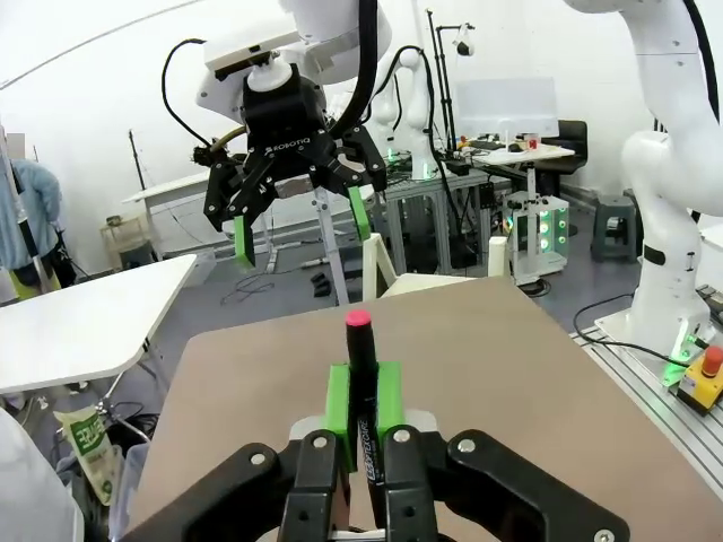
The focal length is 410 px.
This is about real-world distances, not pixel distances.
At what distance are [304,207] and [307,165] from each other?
361.3cm

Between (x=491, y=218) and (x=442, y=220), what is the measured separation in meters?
0.477

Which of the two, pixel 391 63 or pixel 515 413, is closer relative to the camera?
pixel 515 413

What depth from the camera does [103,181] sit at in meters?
3.416

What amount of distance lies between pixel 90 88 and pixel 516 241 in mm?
3978

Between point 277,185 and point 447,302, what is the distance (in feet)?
1.442

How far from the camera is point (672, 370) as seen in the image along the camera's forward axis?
1.848 feet

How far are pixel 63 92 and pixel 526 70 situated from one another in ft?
15.139

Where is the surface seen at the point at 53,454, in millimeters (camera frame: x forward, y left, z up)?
(1613, 1664, -928)

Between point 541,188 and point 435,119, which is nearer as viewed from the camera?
point 435,119

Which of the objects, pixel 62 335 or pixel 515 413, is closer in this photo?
pixel 515 413

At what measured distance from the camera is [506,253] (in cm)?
101.7

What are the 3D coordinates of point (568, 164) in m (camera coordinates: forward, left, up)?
(2.675, -1.516, 0.867)

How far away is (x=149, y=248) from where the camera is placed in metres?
3.379

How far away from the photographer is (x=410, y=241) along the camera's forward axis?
270.5cm

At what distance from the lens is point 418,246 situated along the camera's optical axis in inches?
105.72

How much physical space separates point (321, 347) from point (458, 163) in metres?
1.873

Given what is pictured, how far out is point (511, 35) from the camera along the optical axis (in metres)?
3.299

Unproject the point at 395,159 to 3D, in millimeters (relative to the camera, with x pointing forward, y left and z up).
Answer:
(2461, -205, 758)

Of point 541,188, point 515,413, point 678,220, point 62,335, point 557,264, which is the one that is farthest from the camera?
point 541,188

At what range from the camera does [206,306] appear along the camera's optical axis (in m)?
2.910

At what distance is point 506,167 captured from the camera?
7.833 ft

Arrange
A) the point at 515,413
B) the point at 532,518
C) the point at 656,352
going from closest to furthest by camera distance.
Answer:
1. the point at 532,518
2. the point at 515,413
3. the point at 656,352
